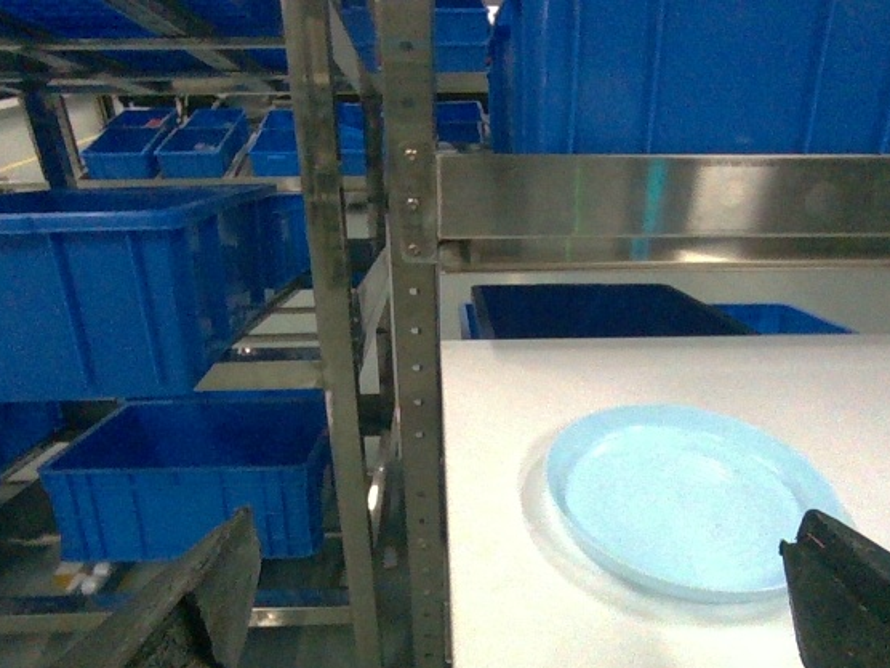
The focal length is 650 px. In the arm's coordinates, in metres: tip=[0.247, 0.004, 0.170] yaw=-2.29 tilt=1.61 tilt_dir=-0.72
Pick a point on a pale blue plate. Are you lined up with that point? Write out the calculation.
Pale blue plate: at (682, 502)
Spot straight below the gripper: below the image
Error right in the image ≈ 0.138 m
Error up in the image ≈ 0.262 m
Image right, in the arm's axes = (cos(yaw), sin(yaw)) = (cos(-2.29), sin(-2.29)) = (-0.659, -0.752)
Image up, in the arm's axes = (-sin(yaw), cos(yaw)) = (0.752, -0.659)
Move = error right · image right + error up · image up = 0.138 · (-0.659, -0.752) + 0.262 · (0.752, -0.659) = (0.106, -0.276) m
Goal = tip + move = (0.247, 0.004) + (0.106, -0.276) = (0.353, -0.272) m
Length of the move = √(0.106² + (-0.276)²) = 0.296 m
Lined up (within 0.02 m)? 0.296 ≥ 0.02, so no
